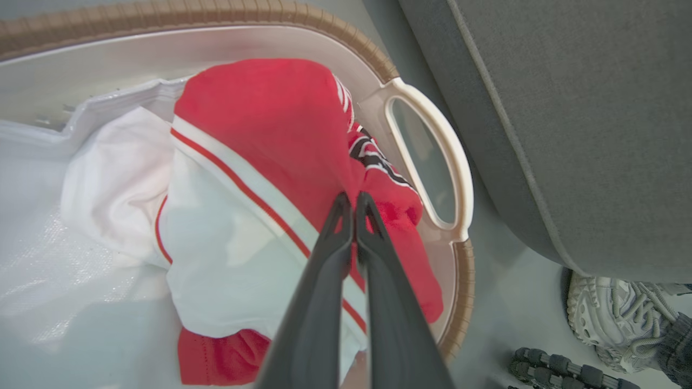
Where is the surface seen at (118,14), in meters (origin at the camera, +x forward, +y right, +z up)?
(0.124, -0.116, 0.097)

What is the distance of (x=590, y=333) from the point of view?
42.6 centimetres

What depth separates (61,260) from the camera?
0.169 m

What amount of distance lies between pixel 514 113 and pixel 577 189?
10.0cm

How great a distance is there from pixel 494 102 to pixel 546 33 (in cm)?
7.3

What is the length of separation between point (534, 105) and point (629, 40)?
3.14 inches

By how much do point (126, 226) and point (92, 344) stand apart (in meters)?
0.083

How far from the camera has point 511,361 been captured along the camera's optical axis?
1.196 feet

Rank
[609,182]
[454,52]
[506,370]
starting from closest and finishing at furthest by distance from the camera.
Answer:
[609,182] → [454,52] → [506,370]

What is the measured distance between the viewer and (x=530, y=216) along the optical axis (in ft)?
1.004

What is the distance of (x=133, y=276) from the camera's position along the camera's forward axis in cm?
18.6

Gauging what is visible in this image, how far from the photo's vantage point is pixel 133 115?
17.7 centimetres

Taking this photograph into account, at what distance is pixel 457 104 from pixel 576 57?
12.5 centimetres

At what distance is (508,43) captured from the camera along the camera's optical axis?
0.245m

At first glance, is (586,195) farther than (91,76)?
Yes

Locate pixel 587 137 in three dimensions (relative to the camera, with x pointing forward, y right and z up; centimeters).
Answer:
(23.2, 22.2, 6.3)

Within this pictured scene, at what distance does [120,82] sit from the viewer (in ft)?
0.515

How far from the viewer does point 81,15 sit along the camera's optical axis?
114 mm

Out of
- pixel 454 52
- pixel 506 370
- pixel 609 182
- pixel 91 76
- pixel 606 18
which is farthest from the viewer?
pixel 506 370

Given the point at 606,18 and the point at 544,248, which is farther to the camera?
the point at 544,248

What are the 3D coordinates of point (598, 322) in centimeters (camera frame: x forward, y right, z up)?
(41.4, 41.9, -19.4)

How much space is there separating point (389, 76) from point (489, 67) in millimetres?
161

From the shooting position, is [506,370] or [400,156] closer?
[400,156]
